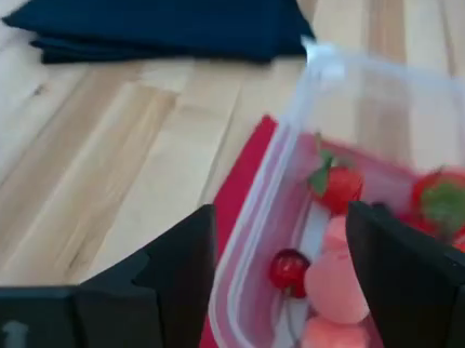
In the robot's wrist image, does the tool tip move up or down to aim at the cherry located at (289, 270)?
A. up
B. down
B.

In the robot's wrist image, does the tool tip move up or down to aim at the folded dark blue cloth located at (158, 15)?
A. up
B. down
A.

How far should the hand move laterally to line up with the folded dark blue cloth located at (158, 15)?
A. 8.9cm left
B. 8.9cm right
A.

how much do we shift the wrist sideways to center the fingers on the cherry located at (289, 270)
Measure in cm.
1.0cm right.

Forward distance along the approach axis, fingertips to the cherry located at (289, 270)?
A. 2.2cm
B. 4.4cm
C. 8.6cm
B.

